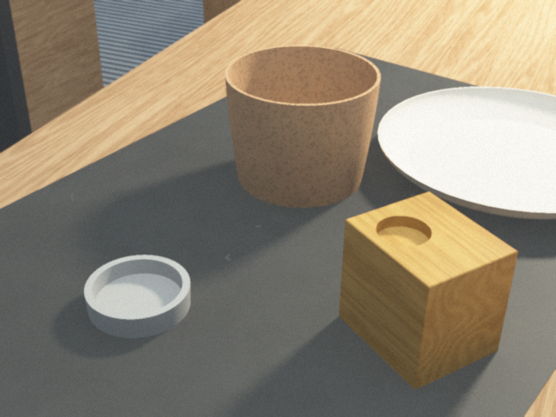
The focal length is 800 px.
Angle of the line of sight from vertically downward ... 58 deg
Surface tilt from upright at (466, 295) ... 0 deg
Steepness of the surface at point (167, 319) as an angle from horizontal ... 88 deg
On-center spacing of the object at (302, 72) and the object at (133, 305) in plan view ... 17.4 cm
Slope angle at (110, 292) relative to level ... 0 deg
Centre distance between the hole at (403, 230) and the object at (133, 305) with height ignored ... 14.0 cm
